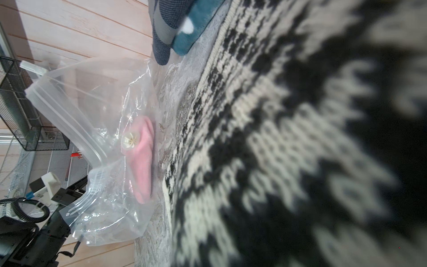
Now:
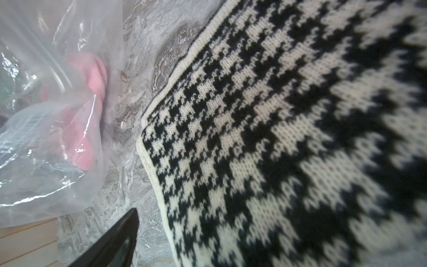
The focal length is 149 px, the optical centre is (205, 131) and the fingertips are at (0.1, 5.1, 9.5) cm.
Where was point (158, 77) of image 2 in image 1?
[178, 126]
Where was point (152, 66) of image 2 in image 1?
[175, 118]
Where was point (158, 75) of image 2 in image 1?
[178, 125]
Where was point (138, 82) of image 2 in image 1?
[169, 131]
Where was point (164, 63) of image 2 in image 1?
[181, 116]
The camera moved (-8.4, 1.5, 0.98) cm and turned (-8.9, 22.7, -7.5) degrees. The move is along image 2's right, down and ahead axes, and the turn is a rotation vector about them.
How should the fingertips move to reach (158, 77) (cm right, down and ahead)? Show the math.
Match in image 1: (178, 126)
Lens distortion: small
Without the rotation = (178, 126) rotated by (8.9, -22.7, 7.5) degrees = (110, 91)
Disparity in x = 110 − 158 = -48 px
Pixels from centre = 110 − 205 = -95 px
Depth = (focal length × move right − pixels from centre × move ahead) / disparity = (149 × (-8.4) − (-95) × 0.98) / (-48) = (-1251.6 − (-93.1)) / (-48) = -1158.5 / (-48) = 24.1 cm
Right of the camera ≈ -7.6 cm
Down from the camera ≈ -8.2 cm
From the fingertips = (right, down, depth) − fingertips = (-7.6, -8.2, 24.1) − (0.1, 5.1, 9.5) = (-7.7, -13.3, 14.6) cm
Would closing now pinch that exact spot? no
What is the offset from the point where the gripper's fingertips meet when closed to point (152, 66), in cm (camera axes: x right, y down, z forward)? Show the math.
Match in image 1: (175, 118)
Lens distortion: small
Without the rotation = (175, 118) rotated by (8.9, -22.7, 7.5) degrees = (106, 80)
Disparity in x = 106 − 152 = -46 px
Pixels from centre = 106 − 205 = -99 px
Depth = (focal length × move right − pixels from centre × move ahead) / disparity = (149 × (-8.4) − (-99) × 0.98) / (-46) = (-1251.6 − (-97.02)) / (-46) = -1154.58 / (-46) = 25.1 cm
Right of the camera ≈ -8.9 cm
Down from the camera ≈ -10.2 cm
From the fingertips = (right, down, depth) − fingertips = (-8.9, -10.2, 25.1) − (0.1, 5.1, 9.5) = (-9.0, -15.3, 15.6) cm
Would closing now pinch that exact spot? no
